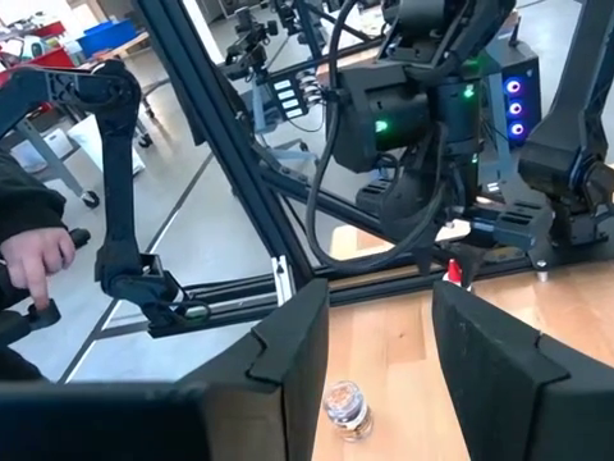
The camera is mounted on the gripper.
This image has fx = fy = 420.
What would it take, sideways and vertically, for the arm to point at the small bottle located at 346,409?
Answer: left 1.2 cm / down 25.5 cm
